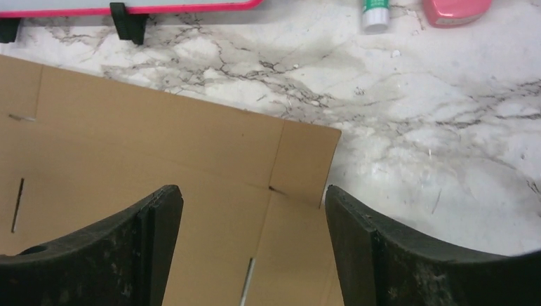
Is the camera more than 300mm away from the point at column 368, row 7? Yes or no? No.
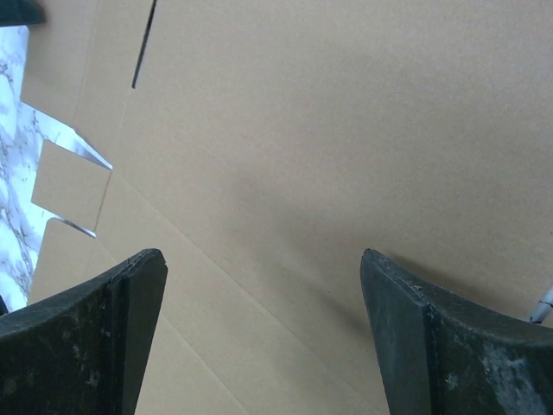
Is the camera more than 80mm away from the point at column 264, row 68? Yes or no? Yes.
